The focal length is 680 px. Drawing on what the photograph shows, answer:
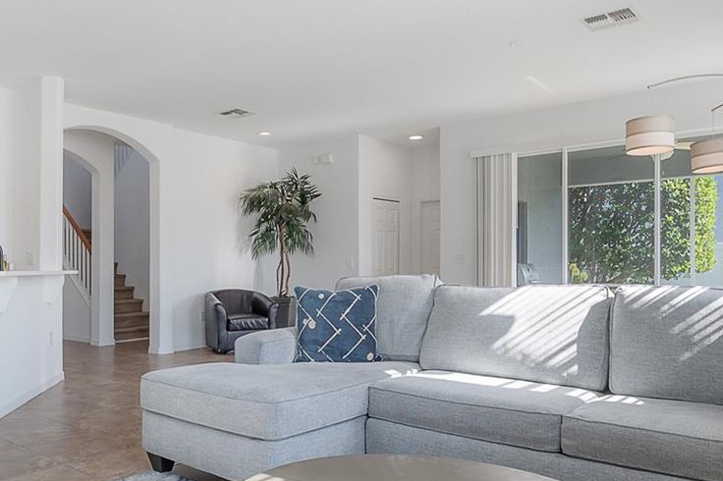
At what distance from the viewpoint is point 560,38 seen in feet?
17.1

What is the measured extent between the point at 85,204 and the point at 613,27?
7.82m

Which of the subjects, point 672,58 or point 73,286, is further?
point 73,286

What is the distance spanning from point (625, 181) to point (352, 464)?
5884 mm

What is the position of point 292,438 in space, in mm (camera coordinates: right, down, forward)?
(-304, 843, 2811)

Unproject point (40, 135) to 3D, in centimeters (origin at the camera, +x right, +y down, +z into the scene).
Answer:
(-276, -90, 549)

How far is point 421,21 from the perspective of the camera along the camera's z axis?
4.66m

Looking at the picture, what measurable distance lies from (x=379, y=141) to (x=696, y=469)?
7.17 metres

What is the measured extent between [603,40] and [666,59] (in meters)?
0.91

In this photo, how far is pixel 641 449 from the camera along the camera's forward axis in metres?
2.54

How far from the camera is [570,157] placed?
7471 mm

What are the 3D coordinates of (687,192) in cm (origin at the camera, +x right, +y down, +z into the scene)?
(294, -41, 691)

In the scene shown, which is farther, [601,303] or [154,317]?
[154,317]

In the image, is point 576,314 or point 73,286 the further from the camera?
point 73,286

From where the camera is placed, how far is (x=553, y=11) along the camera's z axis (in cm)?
463

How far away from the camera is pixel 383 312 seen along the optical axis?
3.98m

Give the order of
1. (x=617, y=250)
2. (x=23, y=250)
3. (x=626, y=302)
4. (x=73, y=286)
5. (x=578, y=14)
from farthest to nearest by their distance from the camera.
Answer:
(x=73, y=286)
(x=617, y=250)
(x=23, y=250)
(x=578, y=14)
(x=626, y=302)

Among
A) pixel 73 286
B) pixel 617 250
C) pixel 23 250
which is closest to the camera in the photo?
pixel 23 250

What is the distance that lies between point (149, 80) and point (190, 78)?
368 millimetres

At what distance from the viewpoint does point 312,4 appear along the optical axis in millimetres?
4255

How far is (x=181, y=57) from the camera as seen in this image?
5141 mm

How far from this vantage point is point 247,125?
7.77m

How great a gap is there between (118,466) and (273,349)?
1.03 m
